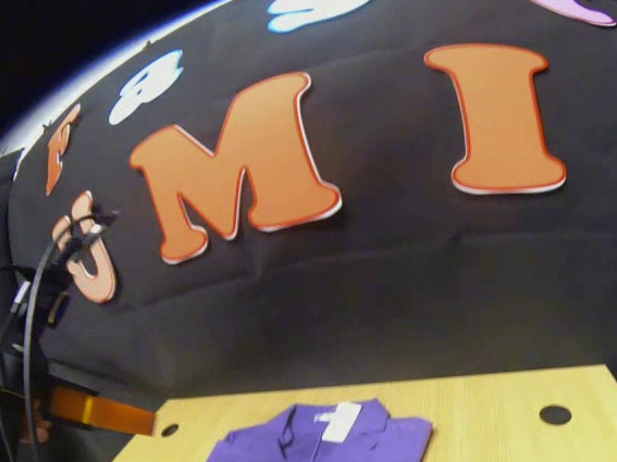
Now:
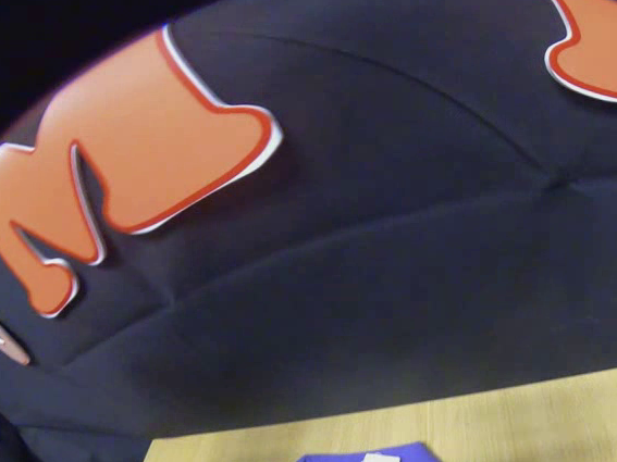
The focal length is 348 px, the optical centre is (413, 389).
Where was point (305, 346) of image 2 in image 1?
[321, 320]
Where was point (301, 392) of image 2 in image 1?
[307, 358]
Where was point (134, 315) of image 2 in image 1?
[228, 278]
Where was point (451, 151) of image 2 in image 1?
[410, 224]
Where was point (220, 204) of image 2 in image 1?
[306, 230]
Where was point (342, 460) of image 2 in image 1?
[321, 408]
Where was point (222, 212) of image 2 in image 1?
[306, 234]
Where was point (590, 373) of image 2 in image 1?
[500, 372]
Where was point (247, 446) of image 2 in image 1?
[253, 401]
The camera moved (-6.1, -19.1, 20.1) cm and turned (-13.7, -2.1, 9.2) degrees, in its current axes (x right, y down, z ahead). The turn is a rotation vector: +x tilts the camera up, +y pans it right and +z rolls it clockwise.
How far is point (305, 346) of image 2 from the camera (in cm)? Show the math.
Match in image 1: (321, 320)
Lens distortion: too large to triangulate
Depth ≈ 32.6 cm
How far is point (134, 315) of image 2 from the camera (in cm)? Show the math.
Match in image 1: (228, 278)
Lens distortion: too large to triangulate
Depth ≈ 24.9 cm
